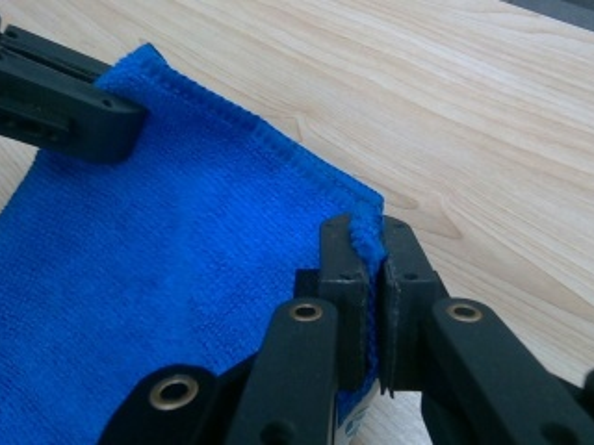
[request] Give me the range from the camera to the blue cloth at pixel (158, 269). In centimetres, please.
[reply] 11.4 cm
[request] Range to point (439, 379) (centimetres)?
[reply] 6.7 cm
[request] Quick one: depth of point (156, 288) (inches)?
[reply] 4.4 in
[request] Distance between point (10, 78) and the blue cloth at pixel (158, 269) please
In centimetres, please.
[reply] 6.2 cm
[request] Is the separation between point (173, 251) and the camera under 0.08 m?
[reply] no
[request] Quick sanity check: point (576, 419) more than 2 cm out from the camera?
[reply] yes
